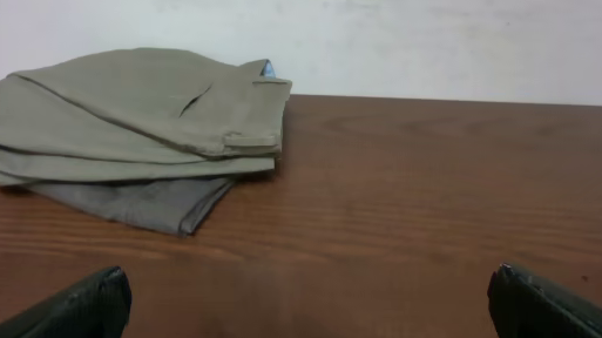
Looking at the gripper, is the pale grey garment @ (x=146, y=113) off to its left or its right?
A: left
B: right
A
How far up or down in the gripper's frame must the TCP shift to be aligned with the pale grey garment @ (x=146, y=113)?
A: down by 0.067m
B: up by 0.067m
A
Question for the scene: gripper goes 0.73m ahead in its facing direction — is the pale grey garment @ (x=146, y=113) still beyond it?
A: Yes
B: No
B
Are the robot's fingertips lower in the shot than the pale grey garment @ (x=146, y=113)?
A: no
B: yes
B
